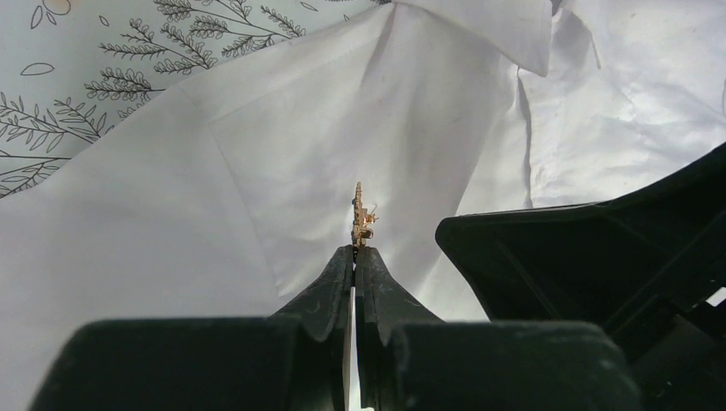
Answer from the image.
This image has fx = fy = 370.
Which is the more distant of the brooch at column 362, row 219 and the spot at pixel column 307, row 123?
spot at pixel column 307, row 123
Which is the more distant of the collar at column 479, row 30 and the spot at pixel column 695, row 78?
spot at pixel column 695, row 78
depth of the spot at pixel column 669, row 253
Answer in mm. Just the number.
96
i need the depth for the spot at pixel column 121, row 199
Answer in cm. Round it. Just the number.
16
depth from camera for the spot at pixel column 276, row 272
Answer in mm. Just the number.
170
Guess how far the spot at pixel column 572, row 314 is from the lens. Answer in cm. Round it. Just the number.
12
